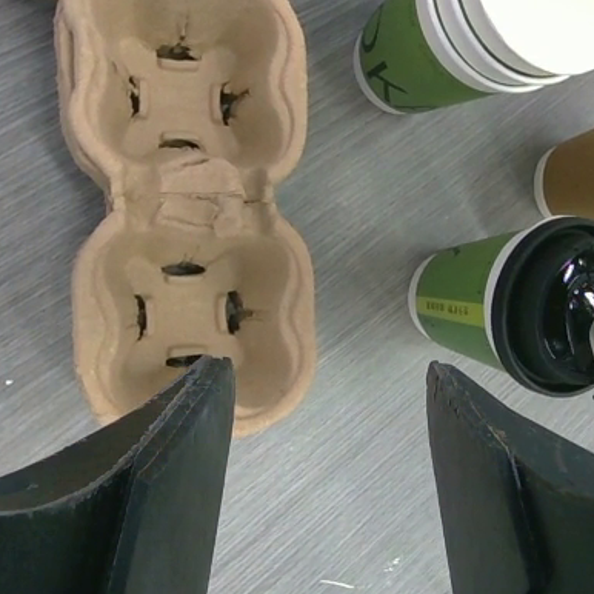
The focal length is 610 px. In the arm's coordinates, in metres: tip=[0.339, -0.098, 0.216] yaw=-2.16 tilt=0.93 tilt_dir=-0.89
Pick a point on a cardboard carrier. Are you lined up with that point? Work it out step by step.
Cardboard carrier: at (180, 50)
Going straight down, the gripper lands at: (205, 330)
Gap right in the picture ~ -0.013 m
Gap up in the picture ~ 0.139 m
Picture right, in the arm's axes = (cos(yaw), sin(yaw)) = (cos(-2.16), sin(-2.16)) = (-0.556, -0.831)
Picture up, in the arm's axes = (-sin(yaw), cos(yaw)) = (0.831, -0.556)
Move = gap right * picture right + gap up * picture up = -0.013 * (-0.556, -0.831) + 0.139 * (0.831, -0.556) = (0.123, -0.066) m
Goal = tip + move = (0.339, -0.098) + (0.123, -0.066) = (0.462, -0.164) m
Distance to move = sqrt(0.123**2 + (-0.066)**2) = 0.140 m
Lined up (within 0.02 m)? 0.140 >= 0.02, so no
